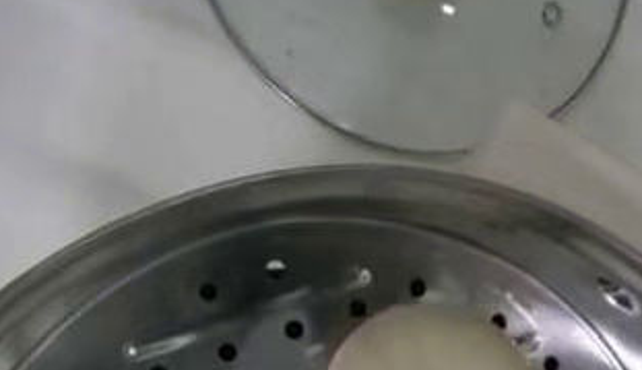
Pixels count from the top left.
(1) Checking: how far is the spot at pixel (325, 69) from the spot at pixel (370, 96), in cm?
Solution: Close to 3.2 centimetres.
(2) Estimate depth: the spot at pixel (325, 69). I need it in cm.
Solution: Around 42.8 centimetres.
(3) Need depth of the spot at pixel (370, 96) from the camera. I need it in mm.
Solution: It's 428 millimetres away.
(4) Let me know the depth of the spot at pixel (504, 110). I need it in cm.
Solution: Around 43.5 centimetres.
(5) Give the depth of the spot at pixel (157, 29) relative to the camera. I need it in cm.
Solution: Around 42.6 centimetres.
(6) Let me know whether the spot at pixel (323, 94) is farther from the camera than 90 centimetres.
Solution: No
